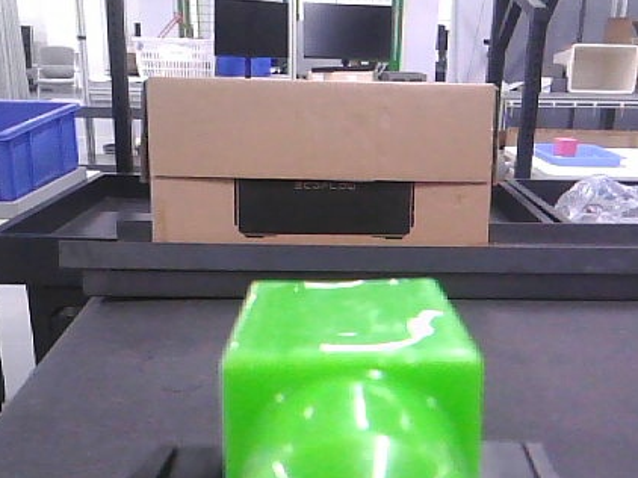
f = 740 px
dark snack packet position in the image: Not found.
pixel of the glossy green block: column 351, row 407
